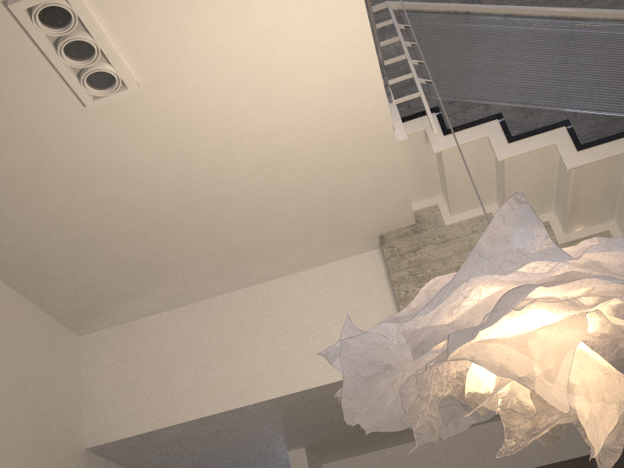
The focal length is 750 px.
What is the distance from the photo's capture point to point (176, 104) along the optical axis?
3.48 metres

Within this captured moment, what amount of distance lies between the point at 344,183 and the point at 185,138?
104 centimetres

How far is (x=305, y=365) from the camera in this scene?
4.76m

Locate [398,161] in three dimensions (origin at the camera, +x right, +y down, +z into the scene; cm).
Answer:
(48, -40, 424)

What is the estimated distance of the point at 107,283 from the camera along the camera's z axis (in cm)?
471

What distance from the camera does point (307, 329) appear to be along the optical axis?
16.0 ft

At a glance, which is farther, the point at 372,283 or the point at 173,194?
the point at 372,283

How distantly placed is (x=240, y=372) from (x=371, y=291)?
1.00 m

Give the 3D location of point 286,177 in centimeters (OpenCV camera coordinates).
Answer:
(-14, -31, 415)

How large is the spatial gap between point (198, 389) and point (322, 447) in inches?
58.0

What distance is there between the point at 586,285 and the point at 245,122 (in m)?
2.17

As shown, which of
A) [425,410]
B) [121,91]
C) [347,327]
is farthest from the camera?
[121,91]

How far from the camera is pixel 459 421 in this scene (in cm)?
234

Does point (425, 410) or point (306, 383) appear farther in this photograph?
point (306, 383)

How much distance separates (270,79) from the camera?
3475mm

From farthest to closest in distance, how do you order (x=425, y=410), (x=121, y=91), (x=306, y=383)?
(x=306, y=383)
(x=121, y=91)
(x=425, y=410)

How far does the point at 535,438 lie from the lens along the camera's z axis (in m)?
1.97

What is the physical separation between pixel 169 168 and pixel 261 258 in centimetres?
117

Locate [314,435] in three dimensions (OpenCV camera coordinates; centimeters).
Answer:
(2, 150, 556)

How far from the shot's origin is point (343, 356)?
1.80m

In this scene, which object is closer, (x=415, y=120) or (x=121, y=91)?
(x=121, y=91)

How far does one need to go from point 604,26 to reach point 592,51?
6.9 inches

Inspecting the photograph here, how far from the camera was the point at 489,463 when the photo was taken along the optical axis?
19.8 feet
